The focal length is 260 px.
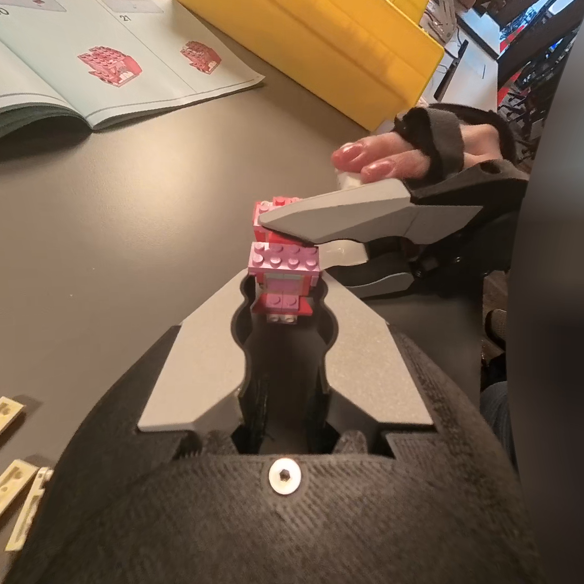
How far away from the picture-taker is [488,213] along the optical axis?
0.422 ft

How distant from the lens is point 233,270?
6.73 inches

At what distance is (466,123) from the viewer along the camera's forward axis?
16.0cm

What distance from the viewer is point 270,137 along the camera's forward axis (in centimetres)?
25.2

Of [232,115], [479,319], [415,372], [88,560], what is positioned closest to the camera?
[88,560]

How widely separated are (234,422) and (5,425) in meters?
0.094

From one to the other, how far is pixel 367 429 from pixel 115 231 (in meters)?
0.161

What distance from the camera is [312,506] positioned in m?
0.045

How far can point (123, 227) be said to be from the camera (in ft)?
0.493

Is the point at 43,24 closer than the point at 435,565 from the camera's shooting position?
No

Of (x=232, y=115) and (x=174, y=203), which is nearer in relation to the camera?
(x=174, y=203)

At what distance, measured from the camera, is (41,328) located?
11.4 cm

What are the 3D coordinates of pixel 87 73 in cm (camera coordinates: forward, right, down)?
(18.3, -14.2, -15.1)

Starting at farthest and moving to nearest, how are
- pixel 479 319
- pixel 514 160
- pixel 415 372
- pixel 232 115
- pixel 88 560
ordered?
pixel 479 319, pixel 232 115, pixel 514 160, pixel 415 372, pixel 88 560

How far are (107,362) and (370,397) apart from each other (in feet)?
0.388

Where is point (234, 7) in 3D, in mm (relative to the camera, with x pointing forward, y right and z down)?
(275, -60, -292)

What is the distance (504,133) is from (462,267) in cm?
8.4

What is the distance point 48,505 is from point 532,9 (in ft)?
20.044

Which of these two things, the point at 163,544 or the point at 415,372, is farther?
the point at 415,372

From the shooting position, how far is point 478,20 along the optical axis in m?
1.458

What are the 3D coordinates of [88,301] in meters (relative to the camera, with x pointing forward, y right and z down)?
(0.127, -0.100, 0.005)

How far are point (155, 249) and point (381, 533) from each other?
16.0 centimetres

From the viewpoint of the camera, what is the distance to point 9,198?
0.429 feet
